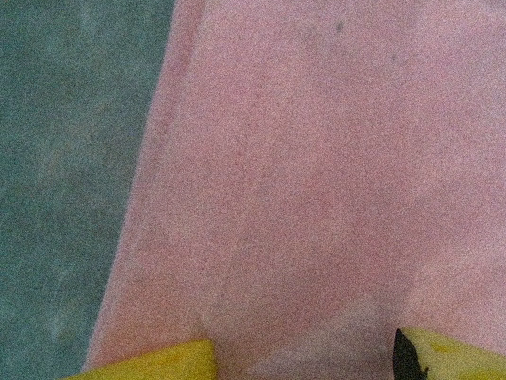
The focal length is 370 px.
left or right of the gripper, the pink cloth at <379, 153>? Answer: Right
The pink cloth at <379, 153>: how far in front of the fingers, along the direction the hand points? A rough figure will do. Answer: 2 centimetres
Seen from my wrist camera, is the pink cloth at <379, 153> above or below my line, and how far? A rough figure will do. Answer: 4 centimetres up
